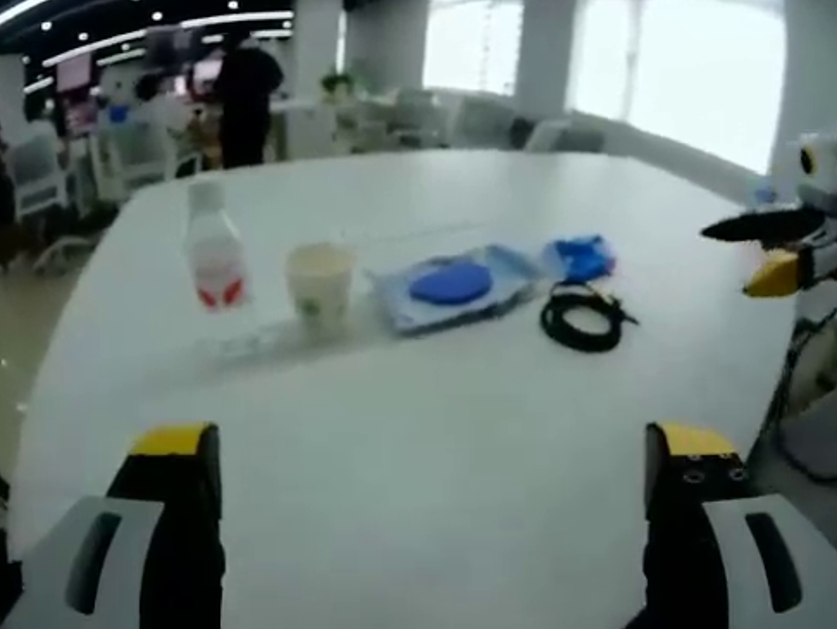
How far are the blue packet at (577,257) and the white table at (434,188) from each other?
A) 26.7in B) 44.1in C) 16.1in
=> C
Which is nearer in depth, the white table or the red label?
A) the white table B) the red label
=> B
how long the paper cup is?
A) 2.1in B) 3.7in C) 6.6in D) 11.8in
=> B
